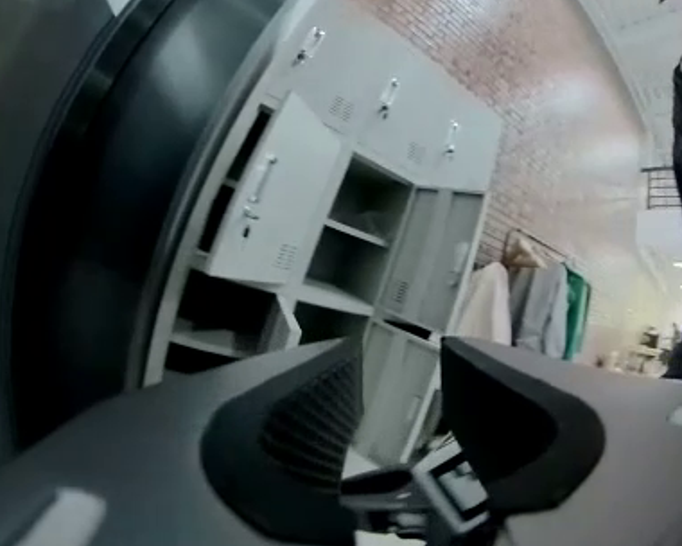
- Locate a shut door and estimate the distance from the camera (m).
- (x=266, y=202), 0.59 meters
